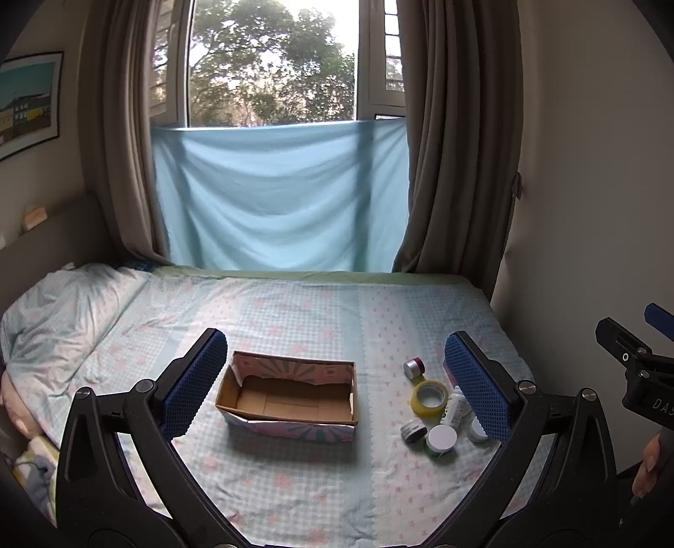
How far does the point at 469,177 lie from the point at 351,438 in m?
0.940

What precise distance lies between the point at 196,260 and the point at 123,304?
545 millimetres

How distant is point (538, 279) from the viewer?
28.36 inches

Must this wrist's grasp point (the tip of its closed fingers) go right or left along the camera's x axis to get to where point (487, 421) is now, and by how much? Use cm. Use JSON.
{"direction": "right", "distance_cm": 5.3}

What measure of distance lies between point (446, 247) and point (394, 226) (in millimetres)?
271

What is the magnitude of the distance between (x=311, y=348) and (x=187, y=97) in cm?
139.9

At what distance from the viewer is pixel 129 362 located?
0.566 m

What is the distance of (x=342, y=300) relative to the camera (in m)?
0.929

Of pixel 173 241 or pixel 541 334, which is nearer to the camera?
pixel 541 334

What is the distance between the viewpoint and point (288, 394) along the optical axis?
582mm

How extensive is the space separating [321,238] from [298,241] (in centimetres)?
11.2

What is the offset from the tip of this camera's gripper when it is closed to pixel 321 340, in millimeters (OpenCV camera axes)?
(-46, 203, 621)

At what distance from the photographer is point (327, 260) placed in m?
1.247

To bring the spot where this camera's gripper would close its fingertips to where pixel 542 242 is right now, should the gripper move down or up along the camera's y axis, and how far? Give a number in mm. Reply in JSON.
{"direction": "up", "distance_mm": 102}

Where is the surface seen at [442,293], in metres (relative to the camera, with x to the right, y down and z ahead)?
(0.415, 0.128, 0.955)

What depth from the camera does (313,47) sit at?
0.938 meters

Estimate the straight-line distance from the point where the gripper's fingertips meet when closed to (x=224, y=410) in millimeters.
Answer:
486

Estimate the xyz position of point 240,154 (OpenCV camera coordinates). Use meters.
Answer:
(-0.433, -0.481, 1.042)

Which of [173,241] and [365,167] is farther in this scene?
[173,241]

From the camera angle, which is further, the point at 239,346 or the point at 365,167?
the point at 365,167

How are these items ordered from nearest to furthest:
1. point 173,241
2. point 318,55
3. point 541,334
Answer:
1. point 541,334
2. point 318,55
3. point 173,241

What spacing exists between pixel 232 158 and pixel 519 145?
1223 millimetres

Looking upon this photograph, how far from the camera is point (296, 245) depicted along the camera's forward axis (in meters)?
1.211

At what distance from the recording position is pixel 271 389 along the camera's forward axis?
0.588m

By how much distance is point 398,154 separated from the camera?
40.84 inches

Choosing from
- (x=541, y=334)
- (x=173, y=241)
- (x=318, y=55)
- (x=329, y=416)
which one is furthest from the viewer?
(x=173, y=241)

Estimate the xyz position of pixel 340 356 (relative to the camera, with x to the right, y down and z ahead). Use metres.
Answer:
(0.010, 0.270, 0.696)
